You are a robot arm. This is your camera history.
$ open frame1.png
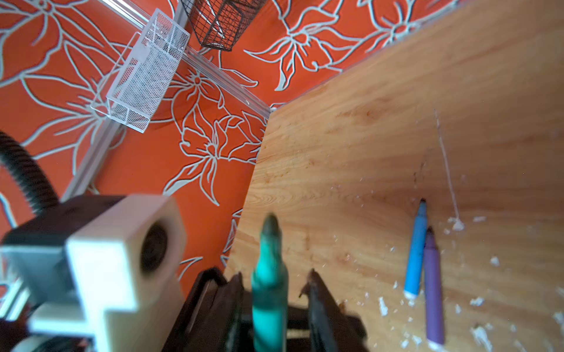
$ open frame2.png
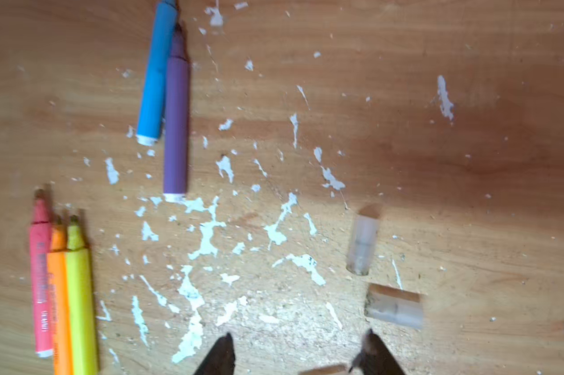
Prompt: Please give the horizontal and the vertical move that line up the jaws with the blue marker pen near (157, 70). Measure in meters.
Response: left 0.101 / up 0.056

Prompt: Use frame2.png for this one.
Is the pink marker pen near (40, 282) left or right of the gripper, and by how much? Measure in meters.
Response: left 0.200

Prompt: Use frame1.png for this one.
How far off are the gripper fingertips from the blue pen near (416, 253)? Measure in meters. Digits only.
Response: 0.250

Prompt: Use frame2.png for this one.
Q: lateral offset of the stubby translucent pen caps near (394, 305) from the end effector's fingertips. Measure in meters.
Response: right 0.064

